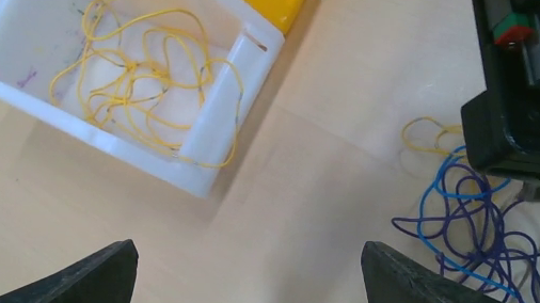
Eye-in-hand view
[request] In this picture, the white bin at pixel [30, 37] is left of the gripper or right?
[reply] Left.
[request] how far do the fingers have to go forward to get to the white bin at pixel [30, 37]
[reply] Roughly 19.8 cm.
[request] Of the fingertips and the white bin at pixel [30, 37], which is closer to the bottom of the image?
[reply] The fingertips.
